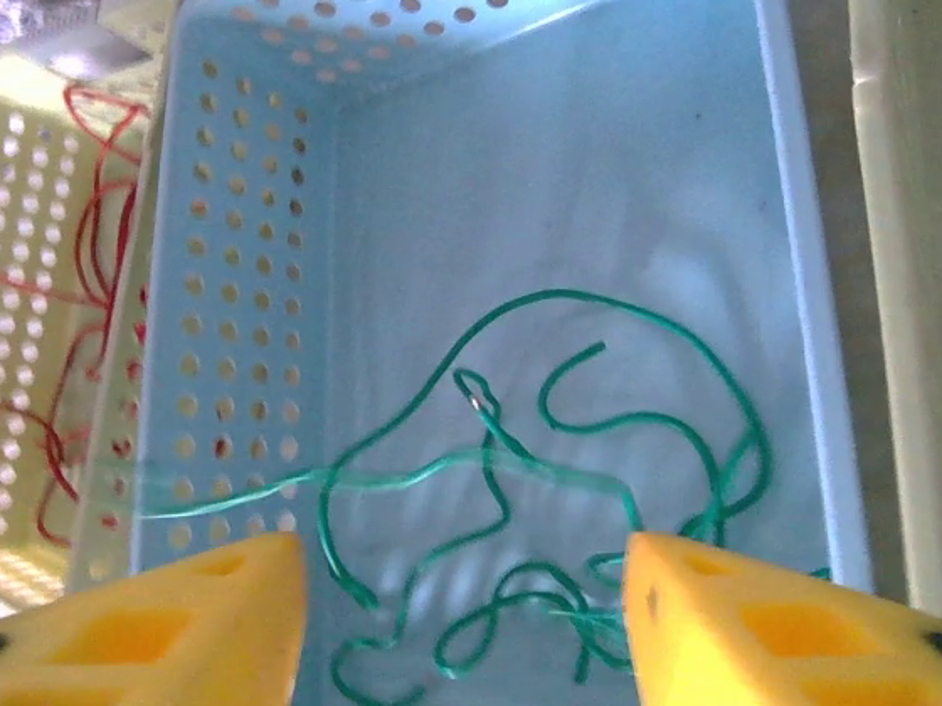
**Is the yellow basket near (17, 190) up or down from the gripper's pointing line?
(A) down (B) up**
(A)

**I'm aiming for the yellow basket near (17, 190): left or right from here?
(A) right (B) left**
(B)

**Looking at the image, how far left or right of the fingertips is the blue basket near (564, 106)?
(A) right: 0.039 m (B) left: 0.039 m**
(A)

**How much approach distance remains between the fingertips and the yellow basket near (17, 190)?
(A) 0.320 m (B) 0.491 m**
(A)

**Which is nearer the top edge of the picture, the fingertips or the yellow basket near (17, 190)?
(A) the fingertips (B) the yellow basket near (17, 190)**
(B)

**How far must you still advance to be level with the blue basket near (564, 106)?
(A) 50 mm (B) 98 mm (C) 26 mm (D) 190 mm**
(D)

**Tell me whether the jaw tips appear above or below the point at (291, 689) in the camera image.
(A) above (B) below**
(A)

